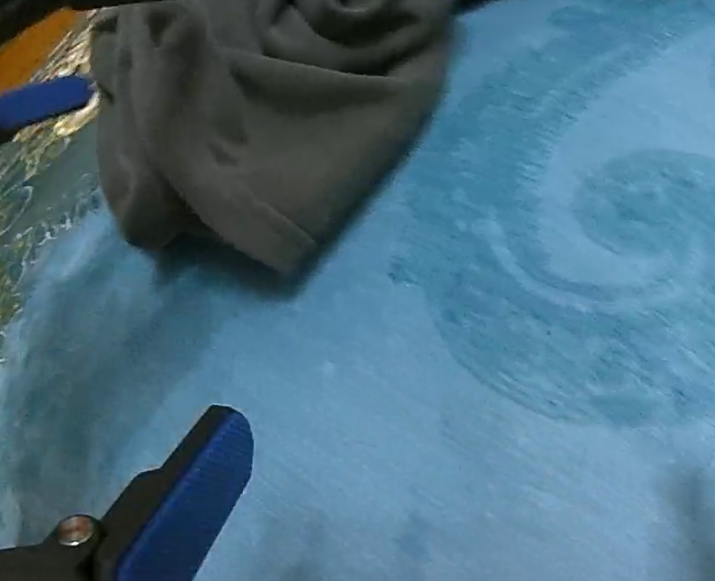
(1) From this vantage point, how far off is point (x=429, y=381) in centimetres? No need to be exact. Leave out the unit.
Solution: 17
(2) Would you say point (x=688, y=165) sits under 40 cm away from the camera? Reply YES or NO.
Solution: YES
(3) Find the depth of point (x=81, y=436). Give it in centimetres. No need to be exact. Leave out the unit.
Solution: 25
